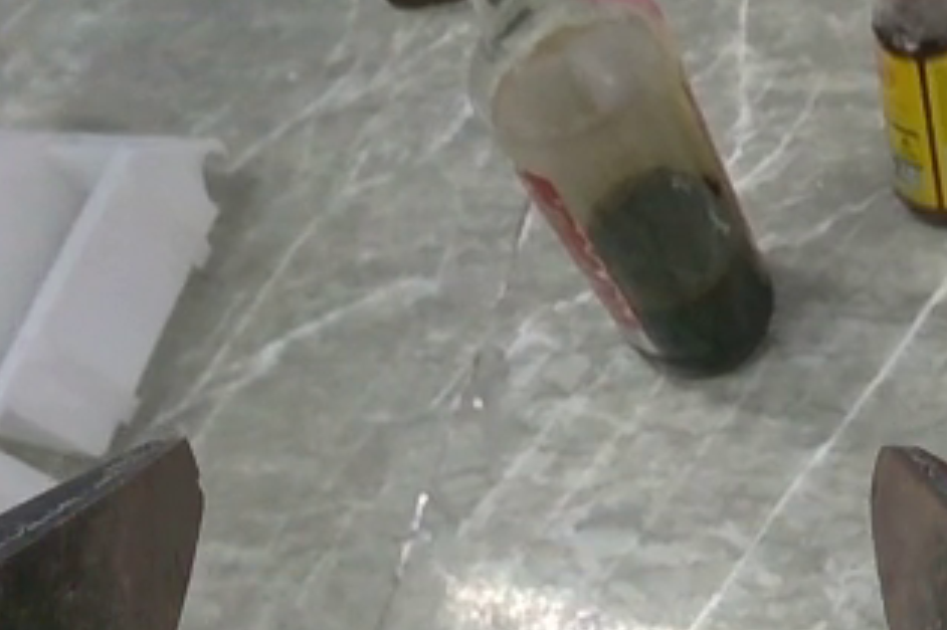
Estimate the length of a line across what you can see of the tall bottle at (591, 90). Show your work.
Actual size ~ 6.0 cm
Edge pixels: (499, 144), (671, 44)
Size in the image = sqrt((671 - 499)**2 + (144 - 44)**2) = 199 px
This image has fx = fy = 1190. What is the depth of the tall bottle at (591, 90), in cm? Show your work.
Depth = focal length * actual size / size in the image = 1190 * 6.0 / 199 = 35.9 cm
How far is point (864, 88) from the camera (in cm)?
52.5
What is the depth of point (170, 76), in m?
0.709
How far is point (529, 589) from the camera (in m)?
0.469
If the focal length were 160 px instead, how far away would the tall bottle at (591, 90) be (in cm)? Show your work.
Depth = focal length * actual size / size in the image = 160 * 6.0 / 199 = 4.8 cm
